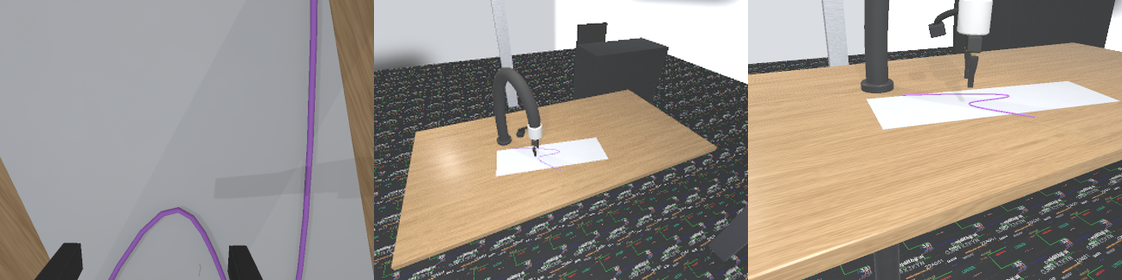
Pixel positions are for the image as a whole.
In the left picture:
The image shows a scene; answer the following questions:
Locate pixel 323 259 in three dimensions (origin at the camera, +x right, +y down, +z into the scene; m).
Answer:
(0.090, 0.080, 0.188)

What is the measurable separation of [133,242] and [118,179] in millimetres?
42

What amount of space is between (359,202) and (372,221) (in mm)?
18

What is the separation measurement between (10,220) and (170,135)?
114 mm

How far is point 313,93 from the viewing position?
0.161m

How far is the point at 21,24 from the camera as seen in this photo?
5.84 inches

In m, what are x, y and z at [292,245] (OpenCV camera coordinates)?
(0.069, 0.069, 0.185)

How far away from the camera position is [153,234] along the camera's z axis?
17.8cm

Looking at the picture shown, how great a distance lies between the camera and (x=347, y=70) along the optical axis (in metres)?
0.163

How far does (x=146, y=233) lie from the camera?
0.178m

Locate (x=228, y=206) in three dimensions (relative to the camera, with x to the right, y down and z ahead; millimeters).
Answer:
(26, 42, 177)

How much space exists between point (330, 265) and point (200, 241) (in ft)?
0.296

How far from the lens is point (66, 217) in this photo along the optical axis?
0.172 metres

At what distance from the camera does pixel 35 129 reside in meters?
0.160

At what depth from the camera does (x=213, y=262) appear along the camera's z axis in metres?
0.182

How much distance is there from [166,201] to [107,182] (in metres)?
0.037

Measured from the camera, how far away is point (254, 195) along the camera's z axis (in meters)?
0.176
